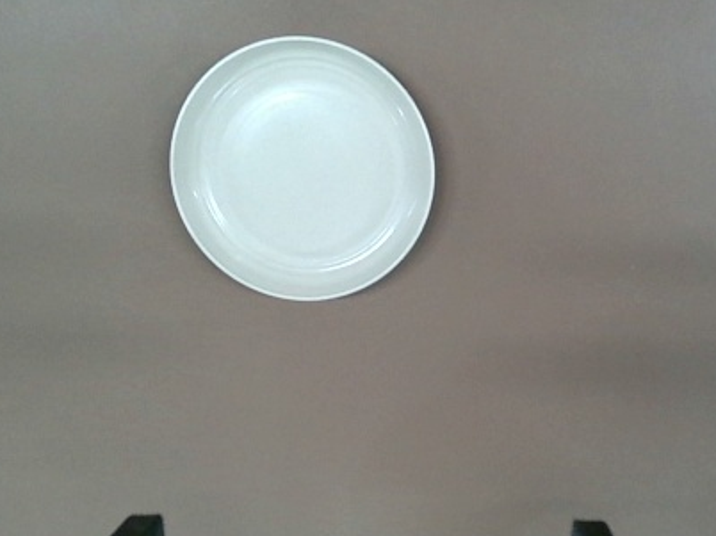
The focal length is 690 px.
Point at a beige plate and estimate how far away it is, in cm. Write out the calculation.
Pixel: (305, 170)
Endpoints: (170, 169), (435, 169)
Apparent size = 435 - 170 = 265 px
True size ≈ 19.9 cm
Distance from the camera = focal length × true size / apparent size = 690 × 19.9 / 265 = 51.8 cm
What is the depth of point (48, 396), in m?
0.59
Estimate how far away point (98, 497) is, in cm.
62.2
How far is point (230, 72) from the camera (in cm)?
50.2
